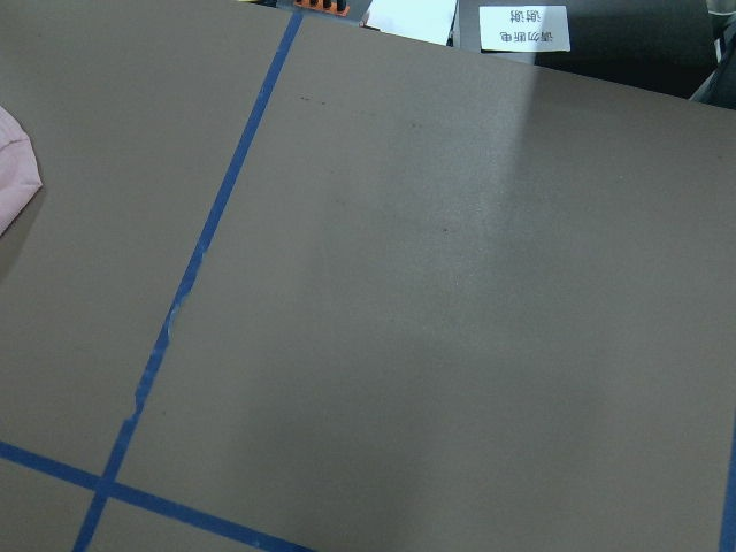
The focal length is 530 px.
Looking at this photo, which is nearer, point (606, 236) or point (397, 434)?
point (397, 434)

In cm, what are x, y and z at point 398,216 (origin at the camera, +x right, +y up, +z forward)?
(2.2, 4.4, 40.9)

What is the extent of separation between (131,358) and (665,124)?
447 millimetres

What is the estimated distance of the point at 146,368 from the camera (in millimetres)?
385

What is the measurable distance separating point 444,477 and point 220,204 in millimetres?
262

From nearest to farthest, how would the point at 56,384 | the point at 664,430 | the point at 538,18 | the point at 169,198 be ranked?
the point at 664,430 < the point at 56,384 < the point at 169,198 < the point at 538,18

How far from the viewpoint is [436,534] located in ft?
1.141

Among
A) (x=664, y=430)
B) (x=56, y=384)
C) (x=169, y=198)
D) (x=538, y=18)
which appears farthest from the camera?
(x=538, y=18)

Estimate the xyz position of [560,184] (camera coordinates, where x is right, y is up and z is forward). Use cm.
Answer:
(14.7, 6.9, 41.1)

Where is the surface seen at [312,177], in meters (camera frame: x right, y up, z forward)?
(-0.045, 0.077, 0.421)

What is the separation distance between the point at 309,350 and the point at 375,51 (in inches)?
10.13

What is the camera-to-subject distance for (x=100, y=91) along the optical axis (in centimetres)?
45.1

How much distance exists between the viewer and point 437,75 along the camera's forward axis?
442 millimetres

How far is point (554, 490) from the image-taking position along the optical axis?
13.87 inches

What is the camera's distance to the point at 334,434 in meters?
0.368

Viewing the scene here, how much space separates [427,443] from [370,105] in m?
0.267

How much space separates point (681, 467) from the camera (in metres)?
0.353

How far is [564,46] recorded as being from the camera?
480mm

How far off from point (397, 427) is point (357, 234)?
145mm

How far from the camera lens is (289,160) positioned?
1.398ft

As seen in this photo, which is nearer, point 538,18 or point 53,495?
point 53,495

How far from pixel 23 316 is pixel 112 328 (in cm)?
7.0
